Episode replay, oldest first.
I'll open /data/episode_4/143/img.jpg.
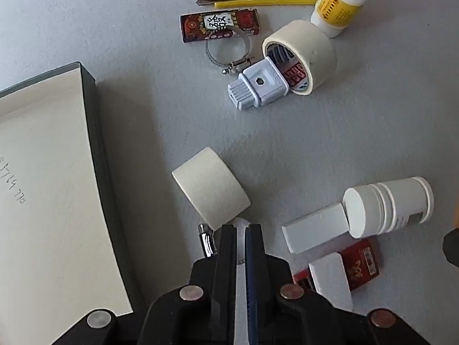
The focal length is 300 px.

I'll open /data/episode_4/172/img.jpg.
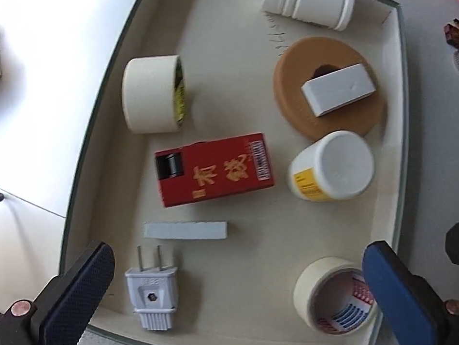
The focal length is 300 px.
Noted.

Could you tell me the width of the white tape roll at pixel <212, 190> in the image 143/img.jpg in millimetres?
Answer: 30
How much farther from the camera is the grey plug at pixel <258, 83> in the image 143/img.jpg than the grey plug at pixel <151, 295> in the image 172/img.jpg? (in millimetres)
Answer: 51
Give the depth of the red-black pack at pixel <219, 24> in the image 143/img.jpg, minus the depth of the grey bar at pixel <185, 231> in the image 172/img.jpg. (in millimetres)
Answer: 61
